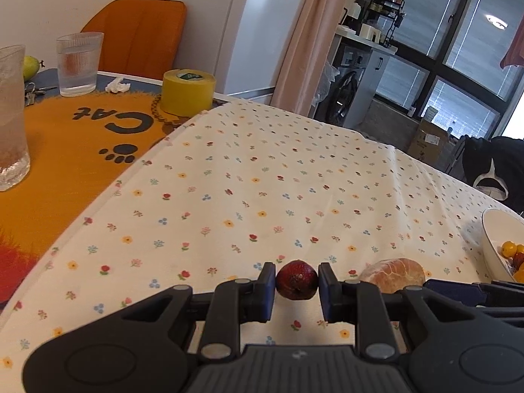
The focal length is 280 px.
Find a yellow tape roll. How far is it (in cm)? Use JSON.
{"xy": [187, 91], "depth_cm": 33.8}
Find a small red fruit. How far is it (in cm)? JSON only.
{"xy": [296, 278], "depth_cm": 13.3}
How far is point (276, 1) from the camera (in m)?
0.780
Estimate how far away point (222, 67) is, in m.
0.795
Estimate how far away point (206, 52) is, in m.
0.785
